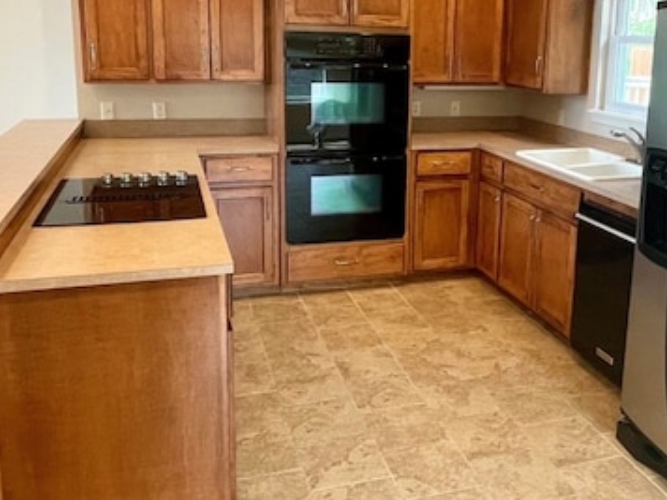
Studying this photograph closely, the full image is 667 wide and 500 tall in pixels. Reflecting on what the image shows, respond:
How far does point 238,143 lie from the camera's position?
13.9ft

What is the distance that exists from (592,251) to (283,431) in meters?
1.59

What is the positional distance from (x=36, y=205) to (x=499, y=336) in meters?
2.34

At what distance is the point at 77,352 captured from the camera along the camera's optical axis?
211 centimetres

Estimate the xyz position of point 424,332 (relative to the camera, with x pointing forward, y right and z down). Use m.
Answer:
(3.85, 0.51, 0.45)

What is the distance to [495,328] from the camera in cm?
387

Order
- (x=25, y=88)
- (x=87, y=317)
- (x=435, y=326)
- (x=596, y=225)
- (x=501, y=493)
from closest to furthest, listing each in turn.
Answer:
(x=87, y=317) < (x=501, y=493) < (x=596, y=225) < (x=435, y=326) < (x=25, y=88)

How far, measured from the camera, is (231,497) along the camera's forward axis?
2370 millimetres

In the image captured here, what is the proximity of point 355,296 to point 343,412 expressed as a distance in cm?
135

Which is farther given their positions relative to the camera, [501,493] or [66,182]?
[66,182]

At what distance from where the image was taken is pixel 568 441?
281 centimetres

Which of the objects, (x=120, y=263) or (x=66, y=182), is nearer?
(x=120, y=263)

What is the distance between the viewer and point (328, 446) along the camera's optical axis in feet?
9.34

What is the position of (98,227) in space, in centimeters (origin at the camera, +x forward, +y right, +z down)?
(242, -76, -8)

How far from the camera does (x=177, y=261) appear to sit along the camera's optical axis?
2094 millimetres

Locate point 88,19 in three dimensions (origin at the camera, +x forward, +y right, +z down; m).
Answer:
(3.99, -1.35, -1.30)

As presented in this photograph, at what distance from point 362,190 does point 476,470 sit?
81.5 inches

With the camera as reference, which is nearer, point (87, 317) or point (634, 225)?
point (87, 317)

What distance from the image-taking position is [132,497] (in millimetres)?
2262

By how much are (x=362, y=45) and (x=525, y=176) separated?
122 centimetres

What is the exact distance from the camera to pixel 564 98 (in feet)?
14.5

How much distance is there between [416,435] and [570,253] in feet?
4.04

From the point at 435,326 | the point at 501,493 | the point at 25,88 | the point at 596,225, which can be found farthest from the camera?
the point at 25,88
